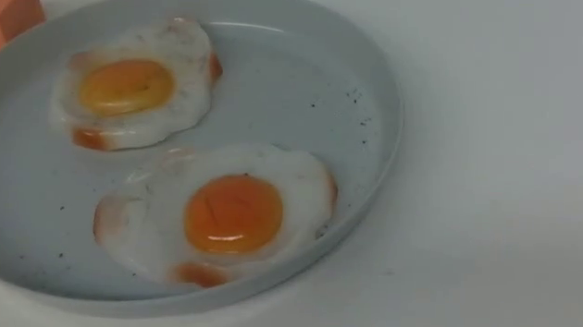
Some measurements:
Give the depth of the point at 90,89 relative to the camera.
approx. 37 cm
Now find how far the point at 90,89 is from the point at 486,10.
approx. 19 cm
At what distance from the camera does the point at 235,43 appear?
approx. 40 cm
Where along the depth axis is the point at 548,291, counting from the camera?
approx. 28 cm
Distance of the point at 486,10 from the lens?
approx. 41 cm
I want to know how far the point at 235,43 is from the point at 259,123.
approx. 6 cm
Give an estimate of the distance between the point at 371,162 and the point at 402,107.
approx. 3 cm
